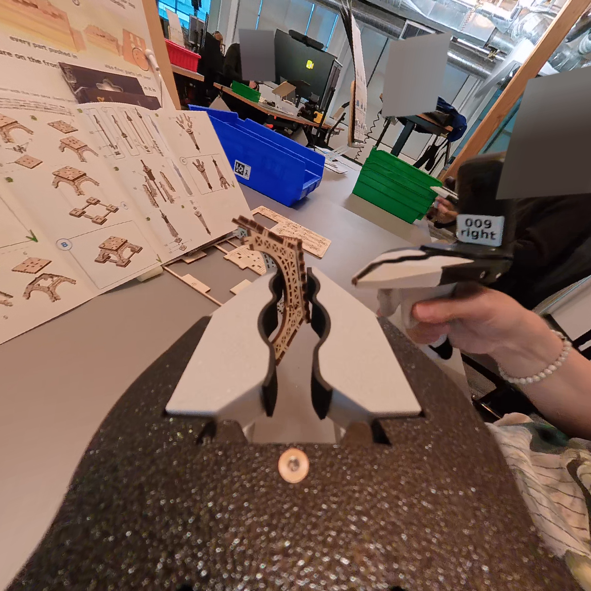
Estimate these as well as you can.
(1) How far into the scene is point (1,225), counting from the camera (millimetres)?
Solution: approx. 181 millimetres
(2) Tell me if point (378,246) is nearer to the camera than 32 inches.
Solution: yes
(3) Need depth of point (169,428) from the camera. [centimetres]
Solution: approx. 6.0 centimetres
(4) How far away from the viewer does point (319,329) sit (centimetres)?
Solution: approx. 10.6 centimetres
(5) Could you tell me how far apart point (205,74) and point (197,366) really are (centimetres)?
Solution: approx. 407.7 centimetres
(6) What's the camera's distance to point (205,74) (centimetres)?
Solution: approx. 297.0 centimetres
